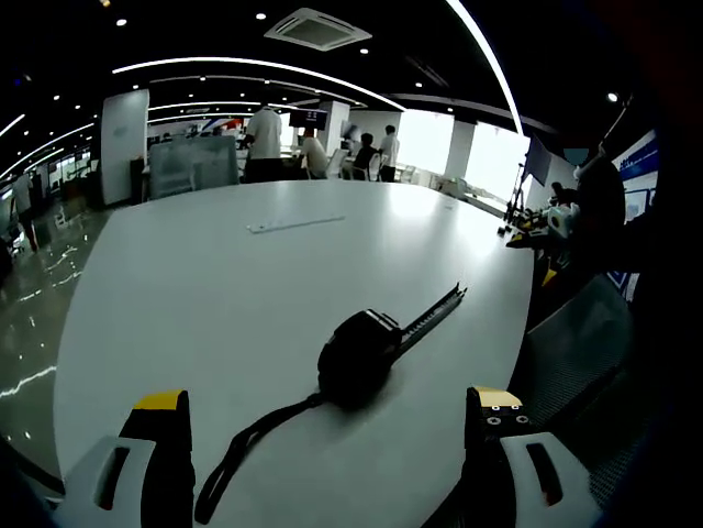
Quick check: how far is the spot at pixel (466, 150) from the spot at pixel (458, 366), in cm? 602.5 cm
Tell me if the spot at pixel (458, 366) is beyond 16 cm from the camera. yes
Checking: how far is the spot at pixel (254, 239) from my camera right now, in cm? 50.3 cm
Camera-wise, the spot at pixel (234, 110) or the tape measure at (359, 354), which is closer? the tape measure at (359, 354)
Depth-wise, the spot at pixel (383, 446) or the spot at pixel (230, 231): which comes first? the spot at pixel (383, 446)
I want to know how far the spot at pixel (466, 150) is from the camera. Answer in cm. 446.0 cm
